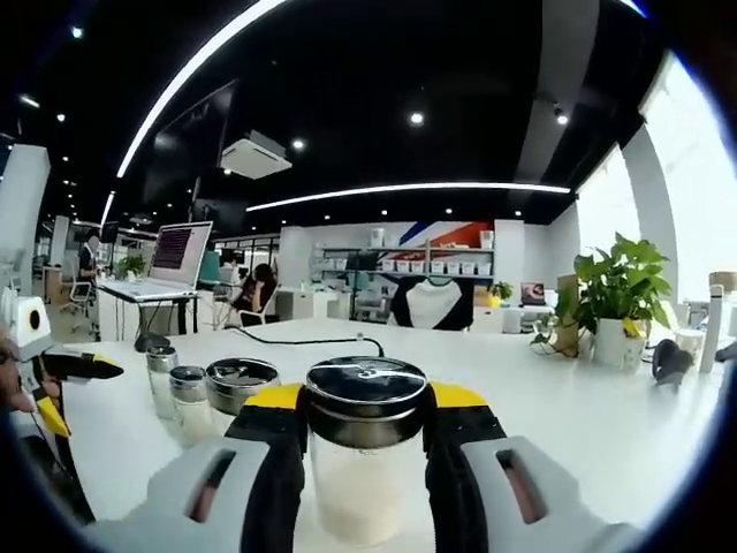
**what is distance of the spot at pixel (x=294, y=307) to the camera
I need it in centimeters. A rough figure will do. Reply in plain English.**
The camera sees the spot at pixel (x=294, y=307) at a depth of 350 centimeters.

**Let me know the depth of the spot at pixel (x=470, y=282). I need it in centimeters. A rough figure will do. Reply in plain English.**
From the lens, the spot at pixel (x=470, y=282) is about 111 centimeters away.

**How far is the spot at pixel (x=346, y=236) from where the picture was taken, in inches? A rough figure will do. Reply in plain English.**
Relative to the camera, the spot at pixel (x=346, y=236) sits at a depth of 220 inches.

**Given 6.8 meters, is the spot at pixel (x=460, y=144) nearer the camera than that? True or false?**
true

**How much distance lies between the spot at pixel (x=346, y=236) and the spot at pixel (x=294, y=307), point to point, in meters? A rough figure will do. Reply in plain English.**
The vector from the spot at pixel (x=346, y=236) to the spot at pixel (x=294, y=307) has a length of 2.58 meters.

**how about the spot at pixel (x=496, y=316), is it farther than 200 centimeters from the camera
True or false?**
true

